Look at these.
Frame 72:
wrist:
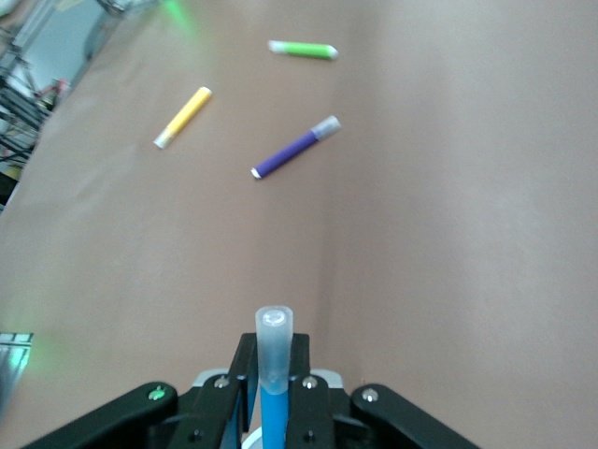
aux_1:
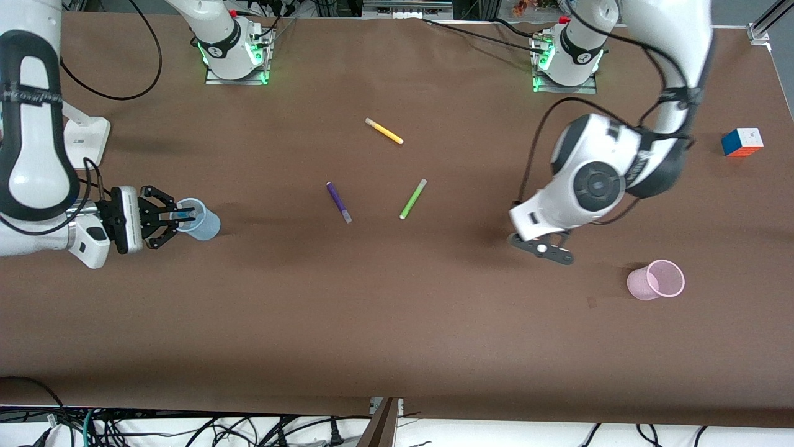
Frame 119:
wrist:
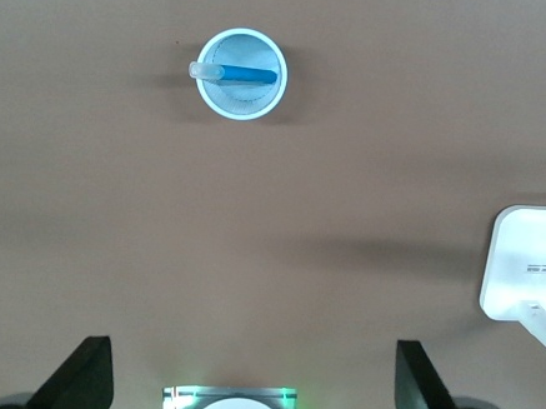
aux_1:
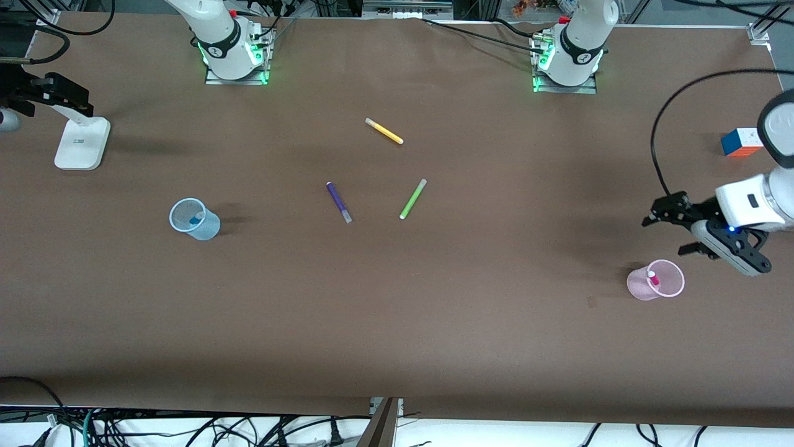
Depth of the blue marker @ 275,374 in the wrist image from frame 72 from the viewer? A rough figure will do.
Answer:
Somewhere near 15 cm.
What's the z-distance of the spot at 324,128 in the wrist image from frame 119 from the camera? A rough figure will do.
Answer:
Roughly 59 cm from the viewpoint.
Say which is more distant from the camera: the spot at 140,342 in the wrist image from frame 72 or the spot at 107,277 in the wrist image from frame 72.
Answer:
The spot at 107,277 in the wrist image from frame 72 is further away.
